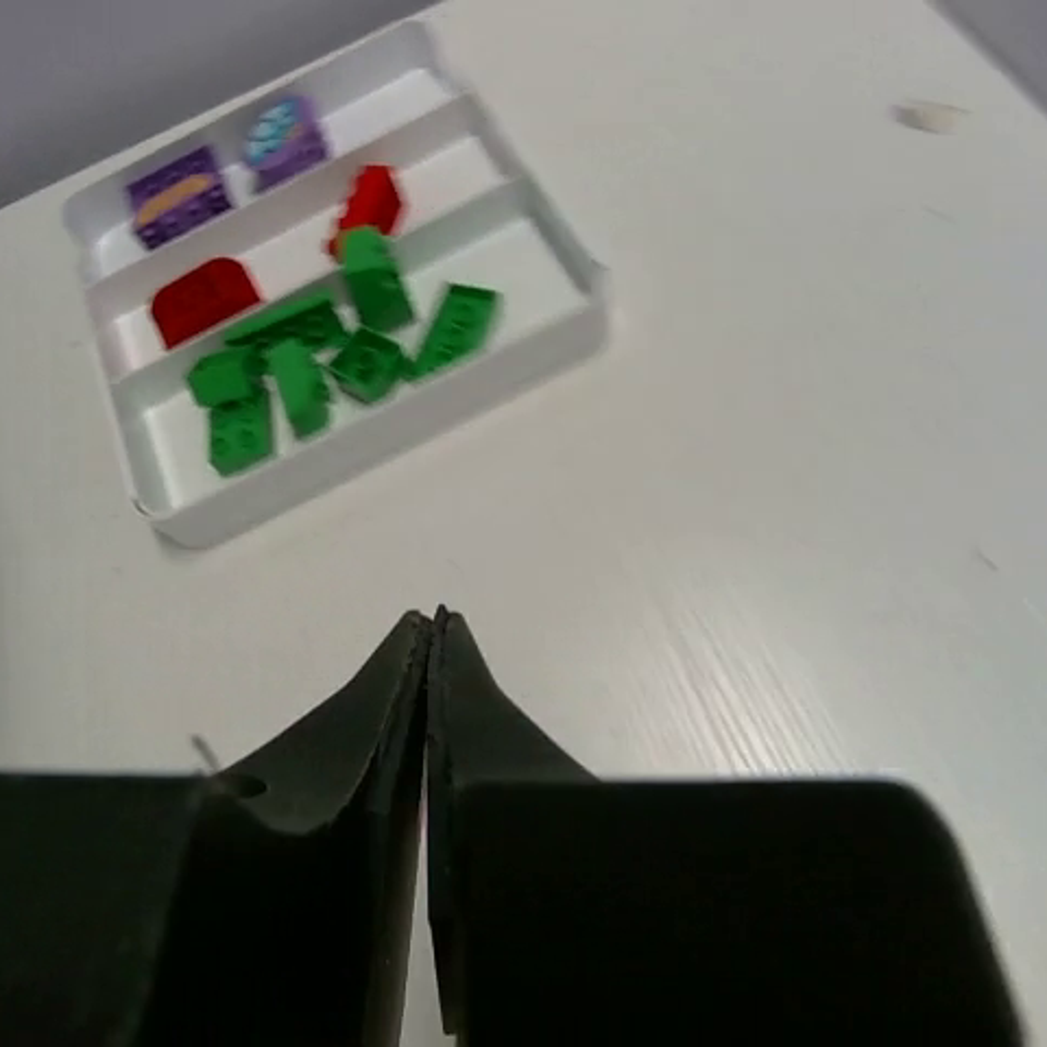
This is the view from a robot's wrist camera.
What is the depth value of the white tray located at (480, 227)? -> About 49.3 centimetres from the camera.
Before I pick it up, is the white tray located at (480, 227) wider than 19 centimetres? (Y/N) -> Y
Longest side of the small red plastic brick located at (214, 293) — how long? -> Looks like 5.8 centimetres.
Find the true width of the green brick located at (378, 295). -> The green brick located at (378, 295): about 3.0 centimetres.
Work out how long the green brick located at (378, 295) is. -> Somewhere around 5.7 centimetres.
